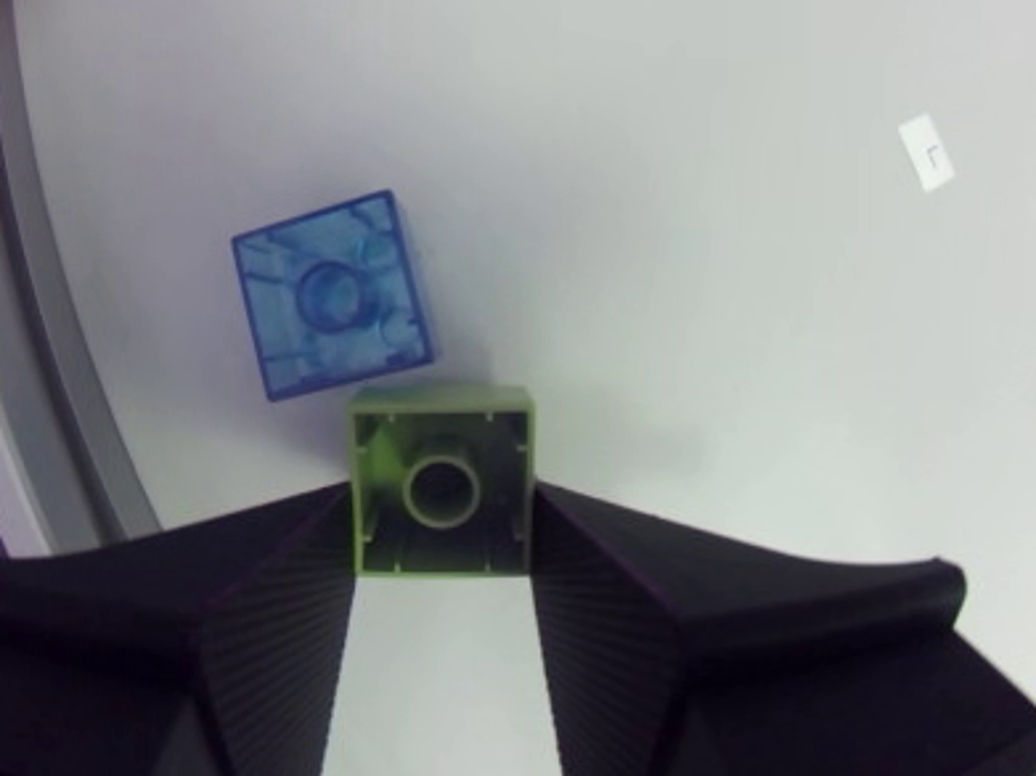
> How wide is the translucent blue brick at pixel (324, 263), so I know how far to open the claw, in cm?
3.1 cm.
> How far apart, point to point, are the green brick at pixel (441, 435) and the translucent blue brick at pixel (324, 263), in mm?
37 mm.
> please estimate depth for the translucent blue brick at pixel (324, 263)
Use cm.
10.6 cm.
